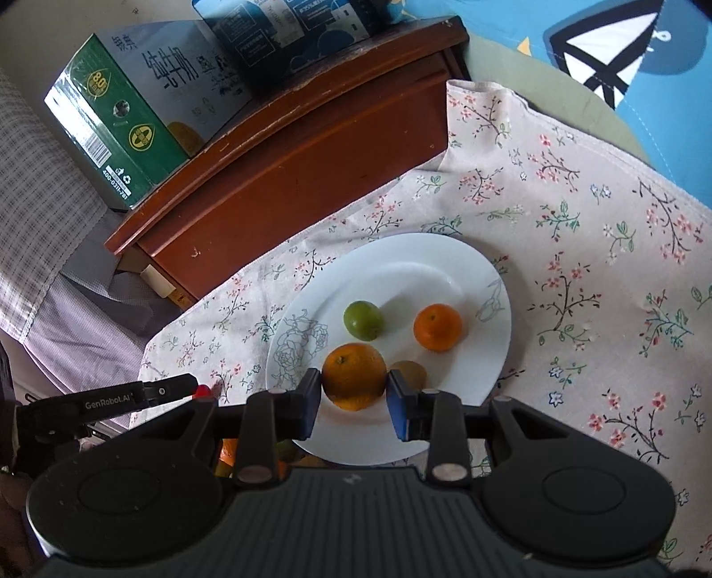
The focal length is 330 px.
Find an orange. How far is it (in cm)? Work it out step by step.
Position in the image: (354, 370)
Edges: (354, 343), (354, 411)
Size in the image = 411 - 343 = 68 px
Real size: about 3.0 cm
Depth = focal length * real size / size in the image = 330 * 3.0 / 68 = 14.6 cm
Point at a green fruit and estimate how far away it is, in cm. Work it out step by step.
Position in the image: (364, 323)
Edges: (349, 305), (378, 335)
Size in the image = sqrt((378 - 349)^2 + (335 - 305)^2) = 42 px
Real size: about 3.2 cm
Depth = focal length * real size / size in the image = 330 * 3.2 / 42 = 25.1 cm
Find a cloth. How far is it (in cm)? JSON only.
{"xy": [599, 249], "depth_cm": 19.7}
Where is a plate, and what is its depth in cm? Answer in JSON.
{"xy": [409, 271], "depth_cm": 28.3}
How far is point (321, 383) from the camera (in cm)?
14.0
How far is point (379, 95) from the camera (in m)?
0.293
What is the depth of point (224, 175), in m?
0.325
